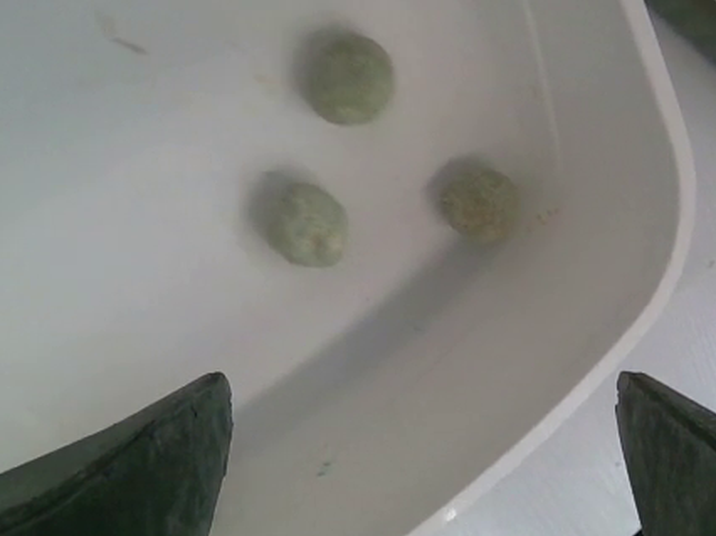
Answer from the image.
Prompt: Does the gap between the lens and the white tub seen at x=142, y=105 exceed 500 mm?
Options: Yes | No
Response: No

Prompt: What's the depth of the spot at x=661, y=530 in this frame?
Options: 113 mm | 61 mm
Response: 113 mm

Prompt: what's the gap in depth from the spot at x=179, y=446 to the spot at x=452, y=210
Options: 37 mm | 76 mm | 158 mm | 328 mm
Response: 158 mm

